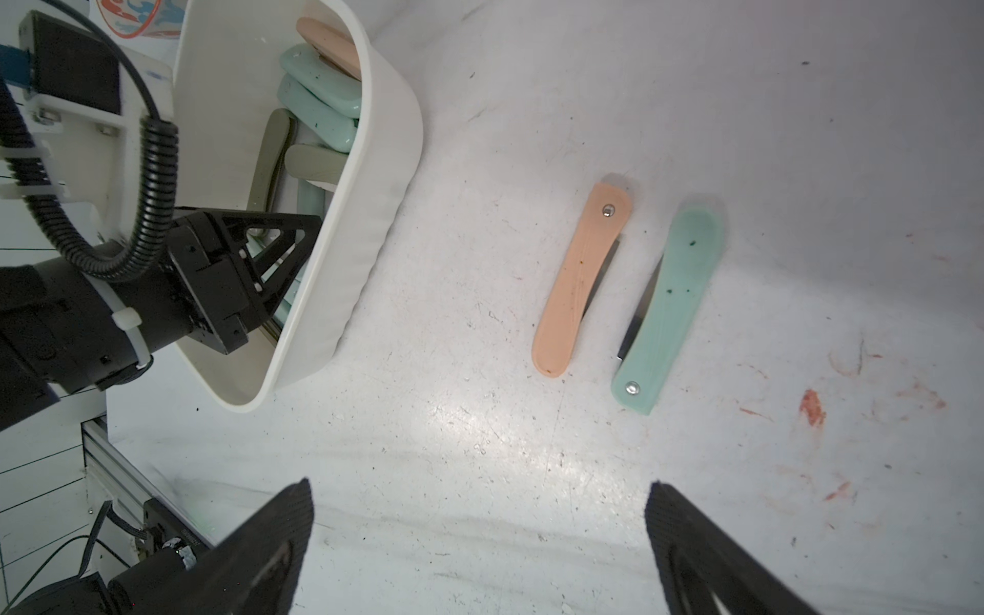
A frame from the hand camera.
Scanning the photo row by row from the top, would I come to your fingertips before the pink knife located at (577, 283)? No.
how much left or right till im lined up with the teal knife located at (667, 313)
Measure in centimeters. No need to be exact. Right: 9 cm.
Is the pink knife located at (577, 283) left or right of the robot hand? Right.
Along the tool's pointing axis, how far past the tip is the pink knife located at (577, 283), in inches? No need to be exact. 4 in.
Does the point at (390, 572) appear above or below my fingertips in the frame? Below.
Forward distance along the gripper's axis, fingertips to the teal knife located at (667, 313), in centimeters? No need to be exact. 8 cm.
